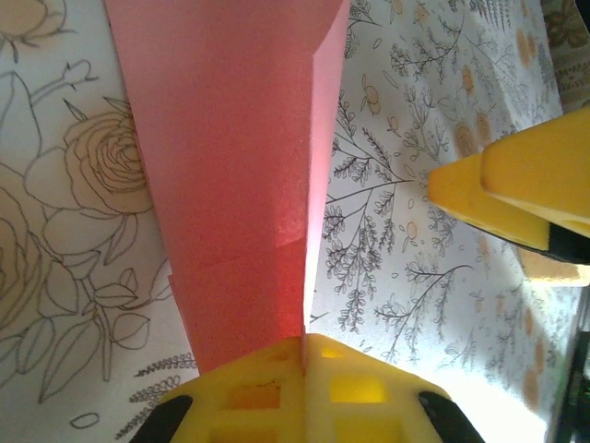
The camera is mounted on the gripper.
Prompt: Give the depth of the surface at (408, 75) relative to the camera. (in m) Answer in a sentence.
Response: The depth of the surface at (408, 75) is 0.197 m.

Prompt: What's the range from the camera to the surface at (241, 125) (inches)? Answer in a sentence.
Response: Measured from the camera, the surface at (241, 125) is 3.6 in away.

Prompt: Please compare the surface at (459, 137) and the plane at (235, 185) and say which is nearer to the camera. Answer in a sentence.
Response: Checking the surface at (459, 137) against the plane at (235, 185), the one with less depth is the plane at (235, 185).

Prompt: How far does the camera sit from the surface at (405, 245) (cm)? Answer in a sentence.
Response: Measured from the camera, the surface at (405, 245) is 17.8 cm away.

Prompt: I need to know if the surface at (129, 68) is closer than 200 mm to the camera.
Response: yep

